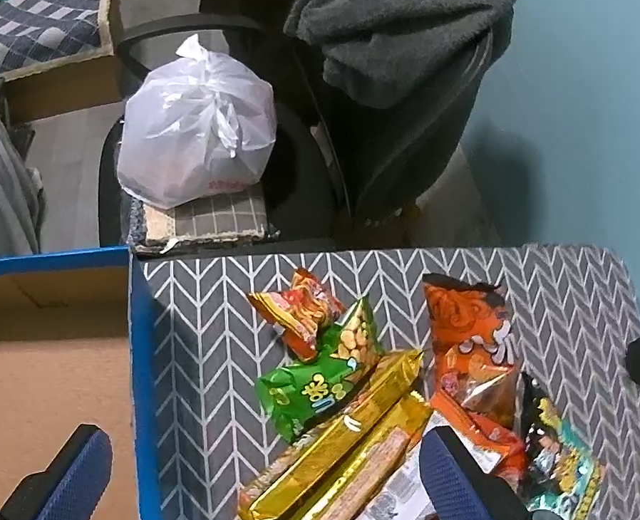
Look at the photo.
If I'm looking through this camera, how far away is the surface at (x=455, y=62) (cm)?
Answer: About 44.3 centimeters
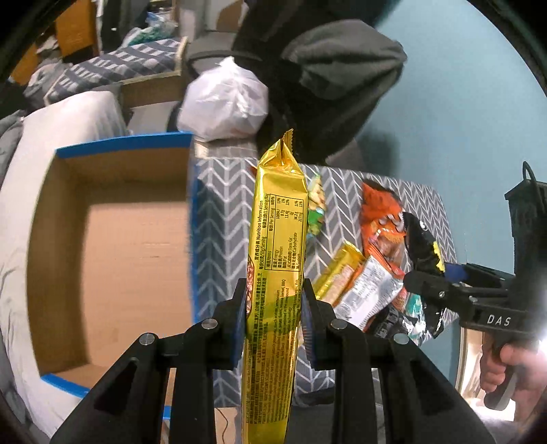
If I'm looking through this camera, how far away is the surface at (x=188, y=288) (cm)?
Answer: About 25.5 centimeters
